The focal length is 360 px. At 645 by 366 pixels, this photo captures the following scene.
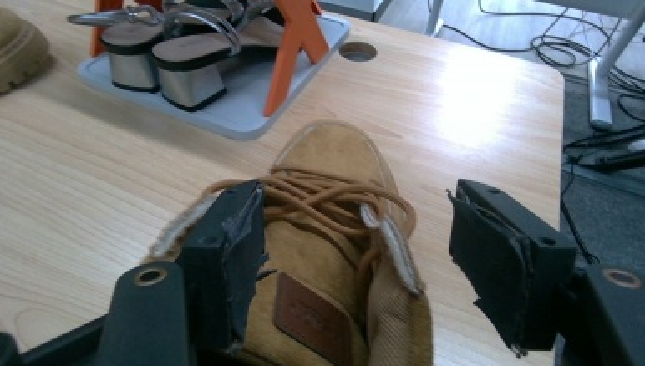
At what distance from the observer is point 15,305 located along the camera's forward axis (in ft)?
0.811

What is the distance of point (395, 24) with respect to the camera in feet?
5.938

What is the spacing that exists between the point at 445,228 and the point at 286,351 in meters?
0.204

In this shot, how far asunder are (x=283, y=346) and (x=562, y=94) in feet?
1.470

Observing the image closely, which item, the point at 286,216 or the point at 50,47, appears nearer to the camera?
the point at 286,216

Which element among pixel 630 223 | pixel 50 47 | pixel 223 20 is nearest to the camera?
pixel 223 20

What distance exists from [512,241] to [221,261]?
2.30 inches

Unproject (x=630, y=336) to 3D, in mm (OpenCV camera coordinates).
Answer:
(44, 22, 51)

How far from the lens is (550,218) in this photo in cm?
30.7

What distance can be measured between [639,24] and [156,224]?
6.021 feet

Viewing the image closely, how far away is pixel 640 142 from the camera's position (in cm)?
126.0

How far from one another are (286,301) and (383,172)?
134 mm

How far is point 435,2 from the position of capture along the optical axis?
1623mm

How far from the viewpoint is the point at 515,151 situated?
0.359 m

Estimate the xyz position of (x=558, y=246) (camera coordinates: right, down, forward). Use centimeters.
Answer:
(4.4, 1.2, 6.7)

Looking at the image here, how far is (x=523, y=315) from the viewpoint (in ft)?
0.237

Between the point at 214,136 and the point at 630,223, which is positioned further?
the point at 630,223

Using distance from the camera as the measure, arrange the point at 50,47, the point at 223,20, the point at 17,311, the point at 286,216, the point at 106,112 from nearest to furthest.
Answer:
the point at 286,216
the point at 17,311
the point at 223,20
the point at 106,112
the point at 50,47

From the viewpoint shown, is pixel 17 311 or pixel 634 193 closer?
pixel 17 311

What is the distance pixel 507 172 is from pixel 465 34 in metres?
1.688

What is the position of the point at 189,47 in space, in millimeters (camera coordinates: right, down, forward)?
(-127, -129, 348)

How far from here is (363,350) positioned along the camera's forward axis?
0.164m

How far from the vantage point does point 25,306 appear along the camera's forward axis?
0.810 ft
